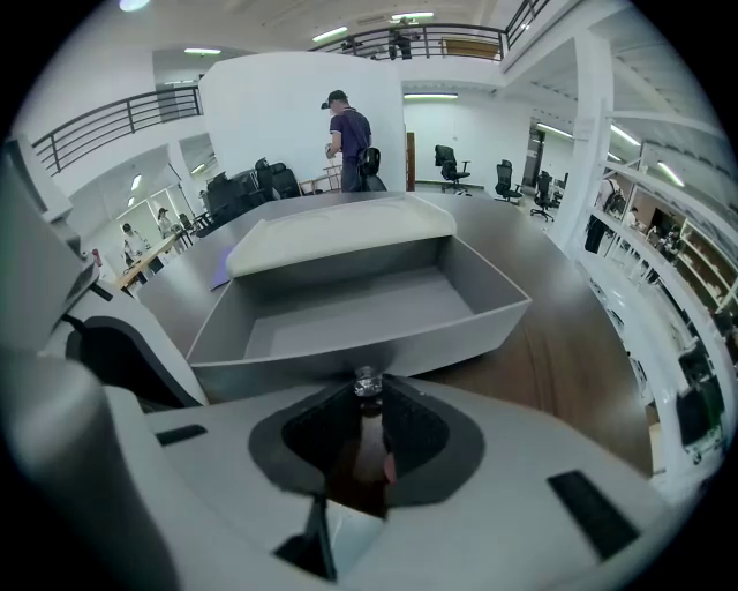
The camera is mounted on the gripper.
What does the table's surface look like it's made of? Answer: Wood, or a wood-look finish
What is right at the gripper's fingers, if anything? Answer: A small shiny knob
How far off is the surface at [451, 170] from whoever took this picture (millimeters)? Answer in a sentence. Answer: It's roughly 3344 millimeters from the lens.
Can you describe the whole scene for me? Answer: A gripper is at the front of an open, empty grey drawer with a pale top behind it, on a dark brown table. Behind it is a bright, white-walled workspace with black office chairs and an upper level with dark railings. A person in a dark shirt and cap stands beyond the table, and a few other people are farther away.
